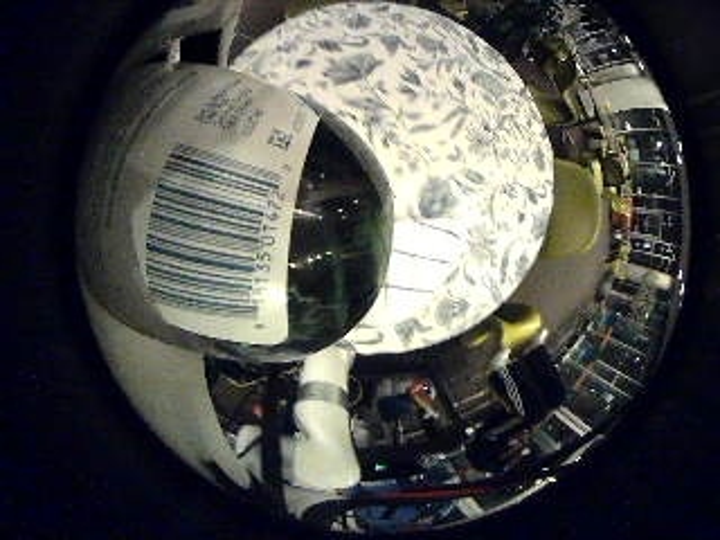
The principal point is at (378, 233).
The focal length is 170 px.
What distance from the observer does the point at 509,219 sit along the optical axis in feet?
1.100

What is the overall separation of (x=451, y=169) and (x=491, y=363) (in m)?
1.230

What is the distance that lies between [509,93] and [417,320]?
63.4 centimetres

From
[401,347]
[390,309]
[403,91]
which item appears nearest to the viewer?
[390,309]

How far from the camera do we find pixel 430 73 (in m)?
0.282

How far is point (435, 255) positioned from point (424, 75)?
0.374 meters

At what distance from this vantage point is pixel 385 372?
1108 millimetres

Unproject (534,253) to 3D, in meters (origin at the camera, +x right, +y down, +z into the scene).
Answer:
(0.417, 0.077, 0.361)

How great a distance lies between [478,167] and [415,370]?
5.270ft

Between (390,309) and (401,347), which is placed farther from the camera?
(401,347)

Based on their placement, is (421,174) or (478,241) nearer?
(421,174)

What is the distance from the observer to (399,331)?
0.315 metres

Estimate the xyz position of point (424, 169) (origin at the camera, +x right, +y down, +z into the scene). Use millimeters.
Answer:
(76, -101, 296)

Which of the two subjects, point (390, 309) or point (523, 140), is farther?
point (523, 140)

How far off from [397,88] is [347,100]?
10.1 centimetres

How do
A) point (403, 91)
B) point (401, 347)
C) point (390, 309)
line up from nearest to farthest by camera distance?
point (390, 309), point (403, 91), point (401, 347)

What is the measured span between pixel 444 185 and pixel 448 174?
25mm

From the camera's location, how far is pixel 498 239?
0.334m

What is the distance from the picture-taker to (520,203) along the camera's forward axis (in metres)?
0.339

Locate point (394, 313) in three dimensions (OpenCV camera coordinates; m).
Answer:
(0.018, 0.130, 0.230)

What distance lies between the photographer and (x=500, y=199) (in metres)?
0.327

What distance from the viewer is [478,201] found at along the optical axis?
0.318 metres

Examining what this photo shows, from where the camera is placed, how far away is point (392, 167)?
0.942 feet
